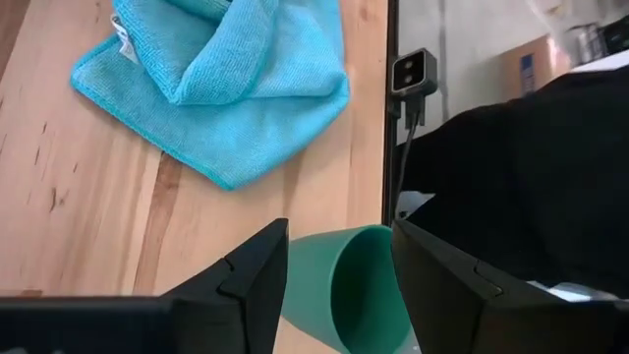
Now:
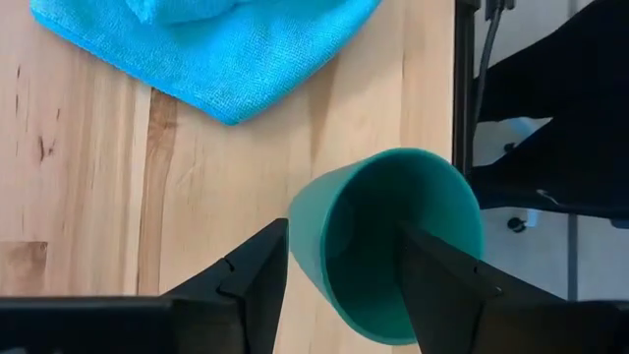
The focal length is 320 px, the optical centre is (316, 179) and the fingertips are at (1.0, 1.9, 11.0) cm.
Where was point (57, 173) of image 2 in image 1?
[65, 223]
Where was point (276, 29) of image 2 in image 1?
[270, 120]
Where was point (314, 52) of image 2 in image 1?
[296, 140]
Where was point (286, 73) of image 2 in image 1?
[275, 153]
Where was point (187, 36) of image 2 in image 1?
[197, 116]
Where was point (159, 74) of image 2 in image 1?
[173, 143]
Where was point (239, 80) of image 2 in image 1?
[238, 155]
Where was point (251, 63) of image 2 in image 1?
[248, 143]
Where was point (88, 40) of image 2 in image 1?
[119, 109]
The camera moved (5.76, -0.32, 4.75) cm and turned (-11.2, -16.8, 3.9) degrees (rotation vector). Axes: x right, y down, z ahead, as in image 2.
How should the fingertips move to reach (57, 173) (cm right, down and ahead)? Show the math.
Same point in image 1: (65, 223)
Lens distortion: small
Corrected for the turn = (65, 223) rotated by (11.2, 16.8, -3.9) degrees = (194, 169)
Disparity in x = 194 − 57 = 137 px
Pixels from centre = 194 − 316 = -122 px
Depth = (focal length × move right − pixels from centre × move ahead) / disparity = (320 × 5.76 − (-122) × 4.75) / 137 = (1843.2 − (-579.5)) / 137 = 2422.7 / 137 = 17.7 cm
Right of the camera ≈ -14.6 cm
Down from the camera ≈ -0.3 cm
Offset = (right, down, depth) − fingertips = (-14.6, -0.3, 17.7) − (1.0, 1.9, 11.0) = (-15.6, -2.2, 6.7) cm
Is that point where the fingertips would close? no
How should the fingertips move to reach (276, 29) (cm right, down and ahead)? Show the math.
Same point in image 1: (270, 120)
Lens distortion: small
Corrected for the turn = (270, 120) rotated by (11.2, 16.8, -3.9) degrees = (358, 52)
Disparity in x = 358 − 276 = 82 px
Pixels from centre = 358 − 316 = 42 px
Depth = (focal length × move right − pixels from centre × move ahead) / disparity = (320 × 5.76 − 42 × 4.75) / 82 = (1843.2 − 199.5) / 82 = 1643.7 / 82 = 20.0 cm
Right of the camera = (x − centre x) × depth / focal length = (276 − 316) × 20.0 / 320 = -2.5 cm
Down from the camera = (y − centre y) × depth / focal length = (29 − 179) × 20.0 / 320 = -9.4 cm
Offset = (right, down, depth) − fingertips = (-2.5, -9.4, 20.0) − (1.0, 1.9, 11.0) = (-3.5, -11.3, 9.0) cm
Is that point where the fingertips would close? no
